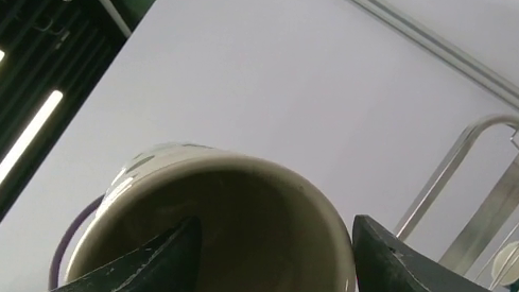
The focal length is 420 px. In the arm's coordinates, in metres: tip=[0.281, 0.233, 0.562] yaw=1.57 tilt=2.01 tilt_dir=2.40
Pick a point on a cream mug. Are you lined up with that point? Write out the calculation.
Cream mug: at (276, 281)
Going straight down, the gripper lands at: (305, 242)
Offset right in the image ≈ -0.022 m
Offset up in the image ≈ 0.018 m, after correcting for the viewing angle (in raw pixels, the point is below the landing spot)
Image right, in the arm's axes = (cos(yaw), sin(yaw)) = (cos(1.57), sin(1.57)) = (0.001, 1.000)
Image up, in the arm's axes = (-sin(yaw), cos(yaw)) = (-1.000, 0.001)
Move = offset right * image right + offset up * image up = -0.022 * (0.001, 1.000) + 0.018 * (-1.000, 0.001) = (-0.018, -0.022) m
Goal = tip + move = (0.281, 0.233) + (-0.018, -0.022) = (0.263, 0.211) m
Length of the move = sqrt((-0.018)^2 + (-0.022)^2) = 0.028 m
Lined up (within 0.02 m)? 0.028 >= 0.02, so no
